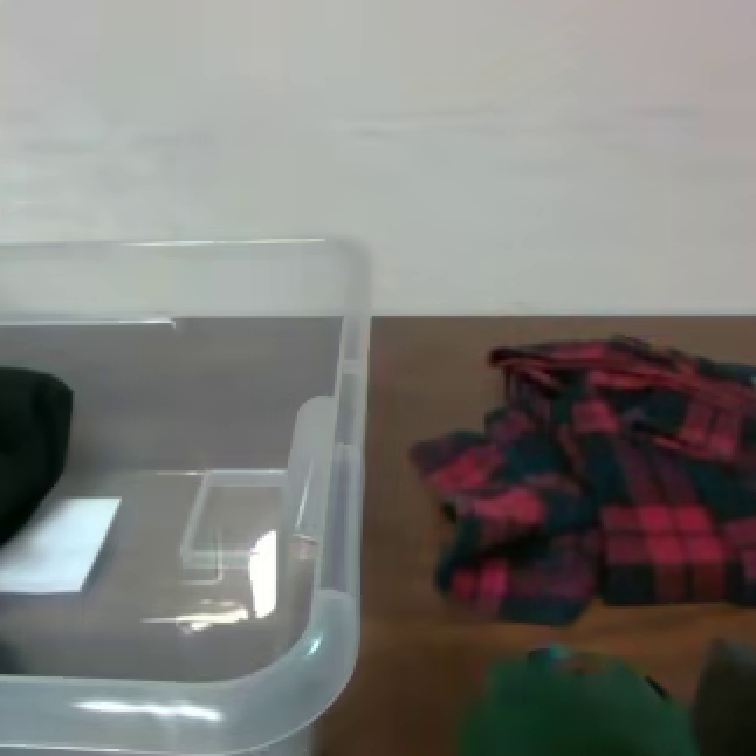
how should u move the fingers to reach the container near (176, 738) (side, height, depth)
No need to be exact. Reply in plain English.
2 cm left, 3 cm down and 2 cm forward, relative to the hand.
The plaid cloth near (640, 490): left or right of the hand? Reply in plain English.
Should be right.
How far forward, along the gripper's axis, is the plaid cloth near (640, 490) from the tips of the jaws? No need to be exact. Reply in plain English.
Roughly 22 cm.
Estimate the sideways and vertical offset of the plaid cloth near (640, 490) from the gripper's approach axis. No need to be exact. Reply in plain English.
The in-plane displacement from the gripper axis to the plaid cloth near (640, 490) amounts to 14 cm right and 10 cm down.
